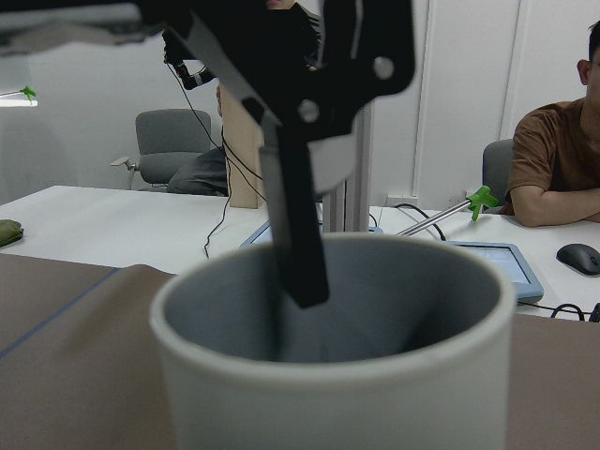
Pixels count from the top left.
If you measured from the camera, how much farther would point (5,261) be than point (226,307), in millimeters? A rough figure will do.
Answer:
656 mm
Between point (226,307) and point (341,114), how far is it, in millimeters? A rough figure will do.
Answer:
67 mm
does point (367,37) exceed 60 mm in distance from the camera
(yes/no)
Answer:
yes
Along the viewing direction, how far away is point (564,62), in millimeters? A rough figure will do.
Answer:
2115 mm
